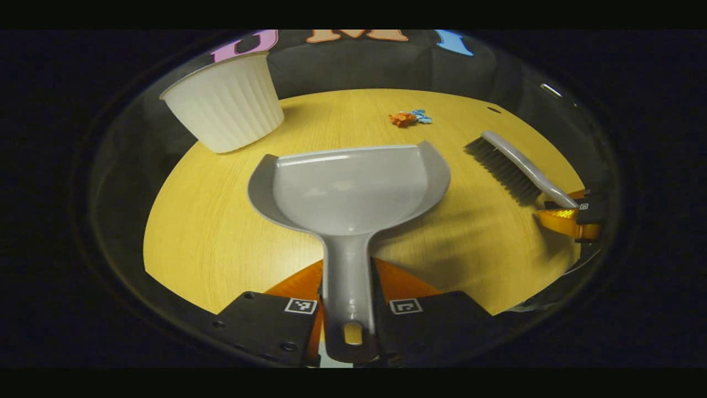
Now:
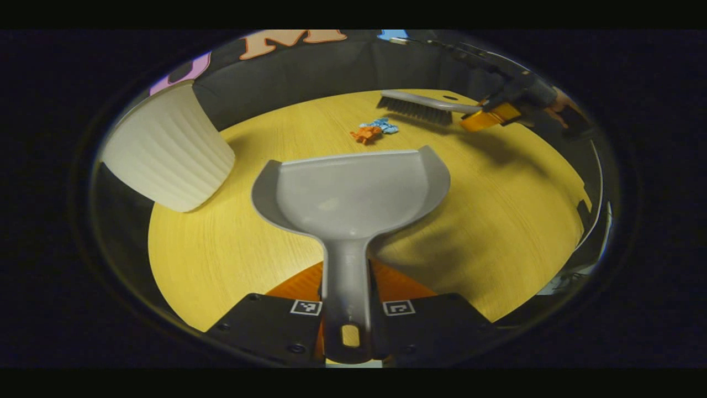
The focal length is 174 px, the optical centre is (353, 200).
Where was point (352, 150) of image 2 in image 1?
[387, 131]
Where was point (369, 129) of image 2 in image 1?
[405, 114]
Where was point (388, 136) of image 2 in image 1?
[421, 125]
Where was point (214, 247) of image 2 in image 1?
[239, 182]
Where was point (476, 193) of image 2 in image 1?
[485, 189]
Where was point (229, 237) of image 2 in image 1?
hidden
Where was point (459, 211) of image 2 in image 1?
[464, 197]
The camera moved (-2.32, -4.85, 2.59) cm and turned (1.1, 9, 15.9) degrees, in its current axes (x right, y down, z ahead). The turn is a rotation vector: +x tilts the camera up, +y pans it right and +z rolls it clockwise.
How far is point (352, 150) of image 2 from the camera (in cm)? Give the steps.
In image 1: (387, 131)
Lens distortion: too large to triangulate
Estimated depth ≈ 26.7 cm
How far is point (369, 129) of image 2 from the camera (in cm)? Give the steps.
In image 1: (405, 114)
Lens distortion: too large to triangulate
Estimated depth ≈ 25.4 cm
